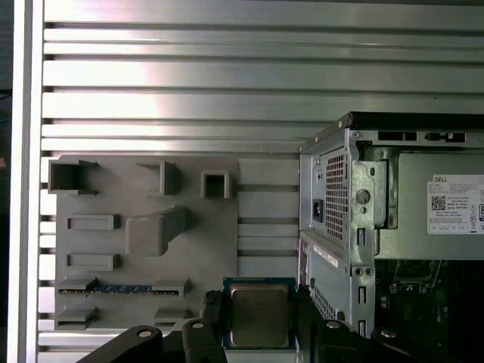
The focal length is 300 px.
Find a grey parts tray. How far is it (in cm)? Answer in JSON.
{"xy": [147, 232], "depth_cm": 22.0}
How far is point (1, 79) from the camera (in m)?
1.239
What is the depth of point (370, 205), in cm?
19.7
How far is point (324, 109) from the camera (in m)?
0.371
